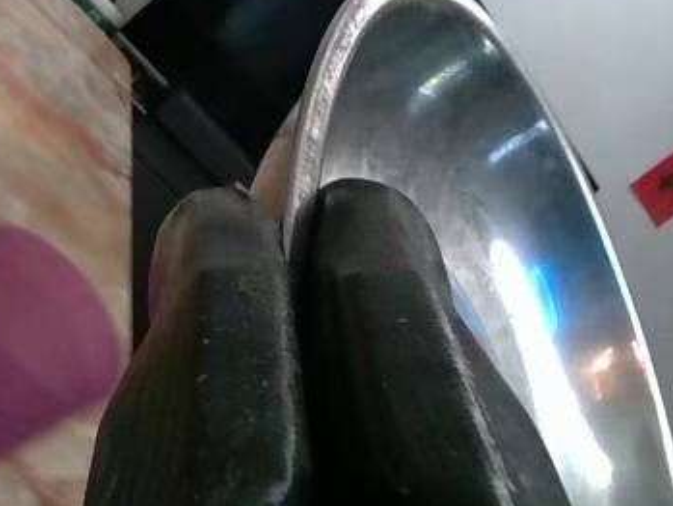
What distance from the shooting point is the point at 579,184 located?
0.747 ft

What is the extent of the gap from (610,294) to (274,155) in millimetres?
158

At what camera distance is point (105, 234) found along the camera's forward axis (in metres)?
0.551

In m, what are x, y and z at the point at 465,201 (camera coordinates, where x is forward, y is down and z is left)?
(0.214, -0.014, -0.034)

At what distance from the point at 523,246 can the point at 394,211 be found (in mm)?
145

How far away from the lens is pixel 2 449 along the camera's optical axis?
0.268 metres

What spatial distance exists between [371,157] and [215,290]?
0.111m

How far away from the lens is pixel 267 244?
0.080m

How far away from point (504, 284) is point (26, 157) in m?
0.396

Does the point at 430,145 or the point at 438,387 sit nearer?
the point at 438,387

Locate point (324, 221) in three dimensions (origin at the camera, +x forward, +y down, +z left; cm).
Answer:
(9.3, -0.4, 0.2)

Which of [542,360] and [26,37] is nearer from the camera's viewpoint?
[542,360]

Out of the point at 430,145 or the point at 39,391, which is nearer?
the point at 430,145

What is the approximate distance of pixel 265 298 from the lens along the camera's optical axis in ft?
0.227

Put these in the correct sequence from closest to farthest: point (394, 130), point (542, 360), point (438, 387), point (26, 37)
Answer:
point (438, 387)
point (394, 130)
point (542, 360)
point (26, 37)

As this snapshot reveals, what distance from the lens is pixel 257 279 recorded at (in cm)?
7.2

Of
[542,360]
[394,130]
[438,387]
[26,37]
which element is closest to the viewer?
[438,387]

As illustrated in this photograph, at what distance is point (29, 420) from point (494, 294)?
6.26 inches

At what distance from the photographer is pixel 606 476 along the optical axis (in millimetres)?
232

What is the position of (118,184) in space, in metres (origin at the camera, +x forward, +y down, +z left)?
(0.651, -0.058, 0.187)

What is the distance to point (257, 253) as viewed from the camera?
0.249 ft

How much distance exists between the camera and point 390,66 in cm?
17.0

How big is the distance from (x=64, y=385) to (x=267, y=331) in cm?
20.8
